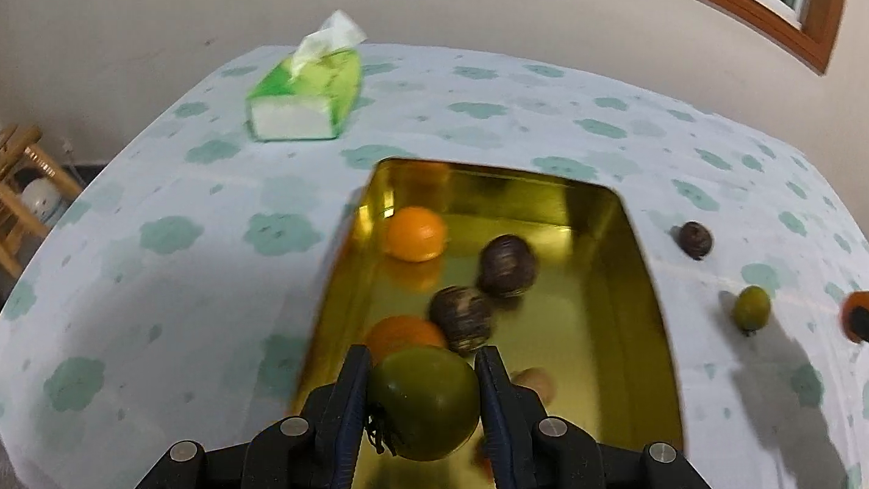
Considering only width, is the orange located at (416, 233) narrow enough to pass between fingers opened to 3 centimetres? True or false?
false
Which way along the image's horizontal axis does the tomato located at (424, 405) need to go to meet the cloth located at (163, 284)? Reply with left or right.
left
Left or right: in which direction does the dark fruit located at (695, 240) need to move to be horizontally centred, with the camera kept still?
left
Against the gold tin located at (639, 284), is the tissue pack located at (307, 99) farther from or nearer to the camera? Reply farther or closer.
farther
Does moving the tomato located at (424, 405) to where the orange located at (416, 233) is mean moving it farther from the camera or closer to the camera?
farther
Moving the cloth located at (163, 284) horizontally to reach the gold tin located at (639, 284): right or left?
right
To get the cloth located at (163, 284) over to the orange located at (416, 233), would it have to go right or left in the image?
right
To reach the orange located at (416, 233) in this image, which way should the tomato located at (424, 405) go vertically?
up
